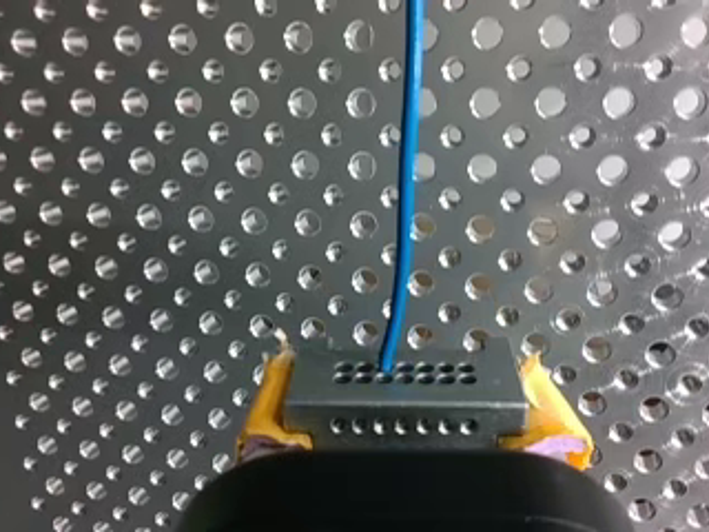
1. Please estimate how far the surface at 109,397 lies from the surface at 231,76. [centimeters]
Roughly 13.9 centimeters in a straight line.
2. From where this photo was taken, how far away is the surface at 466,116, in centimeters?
21.1 centimeters or so.
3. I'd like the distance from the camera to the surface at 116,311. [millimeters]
Close to 265 millimeters.
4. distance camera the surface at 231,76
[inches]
The depth is 8.9 inches.
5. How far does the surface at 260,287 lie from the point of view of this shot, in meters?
0.246 meters or so.
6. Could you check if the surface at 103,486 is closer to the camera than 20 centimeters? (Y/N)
N
